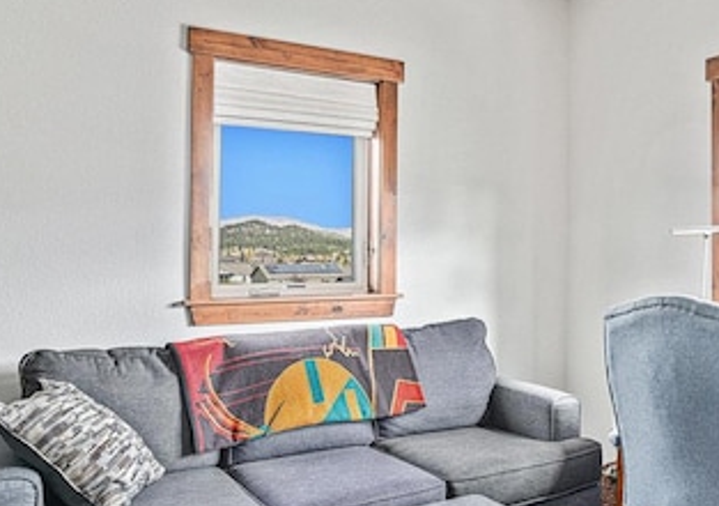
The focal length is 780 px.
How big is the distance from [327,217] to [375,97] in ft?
2.02

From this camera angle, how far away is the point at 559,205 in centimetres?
426

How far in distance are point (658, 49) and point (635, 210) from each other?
2.62 feet

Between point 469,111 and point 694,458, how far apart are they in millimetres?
2390

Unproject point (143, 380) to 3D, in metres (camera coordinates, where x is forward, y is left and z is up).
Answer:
(2.95, 0.75, -0.46)

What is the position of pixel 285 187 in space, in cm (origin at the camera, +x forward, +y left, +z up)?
(375, 32, 30)

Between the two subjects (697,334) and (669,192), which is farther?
(669,192)

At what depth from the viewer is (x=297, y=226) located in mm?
3754

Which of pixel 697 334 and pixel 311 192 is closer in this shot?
pixel 697 334

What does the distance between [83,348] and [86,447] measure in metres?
0.83

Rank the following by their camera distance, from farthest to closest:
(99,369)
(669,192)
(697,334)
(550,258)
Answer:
1. (550,258)
2. (669,192)
3. (99,369)
4. (697,334)

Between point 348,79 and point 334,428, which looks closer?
point 334,428

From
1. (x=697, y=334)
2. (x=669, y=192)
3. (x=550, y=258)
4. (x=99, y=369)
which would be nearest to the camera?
(x=697, y=334)

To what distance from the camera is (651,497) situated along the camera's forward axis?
2.24m

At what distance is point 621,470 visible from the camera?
103 inches

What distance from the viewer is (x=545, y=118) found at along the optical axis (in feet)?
13.9

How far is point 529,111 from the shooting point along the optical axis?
4.18 meters

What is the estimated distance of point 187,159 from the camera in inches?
134

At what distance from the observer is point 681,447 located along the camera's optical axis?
210cm

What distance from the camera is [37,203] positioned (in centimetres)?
316

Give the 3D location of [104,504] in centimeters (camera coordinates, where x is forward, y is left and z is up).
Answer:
(235, 70, -71)

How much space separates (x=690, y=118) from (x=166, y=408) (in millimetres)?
2585
